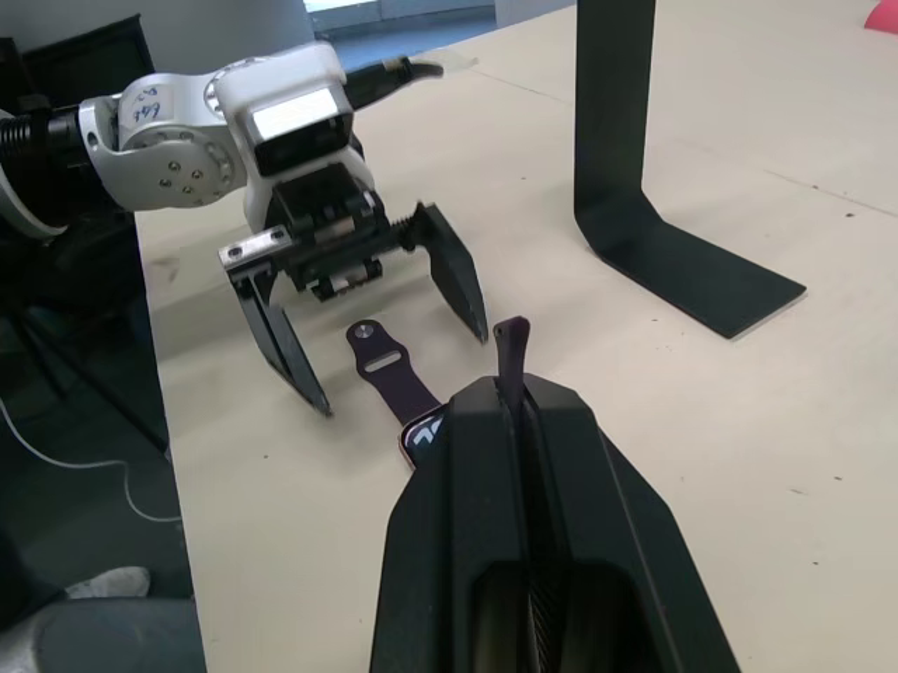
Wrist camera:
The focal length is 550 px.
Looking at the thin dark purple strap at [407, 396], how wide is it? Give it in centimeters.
About 2.3 centimeters, judging by the image.
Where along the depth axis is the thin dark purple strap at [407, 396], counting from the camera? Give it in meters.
Around 0.253 meters.
